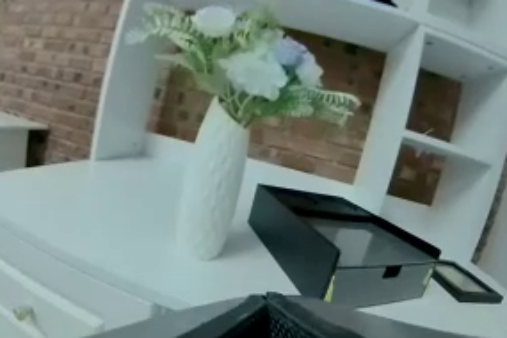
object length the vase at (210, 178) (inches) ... 7
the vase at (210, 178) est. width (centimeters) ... 7
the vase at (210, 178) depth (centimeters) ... 30
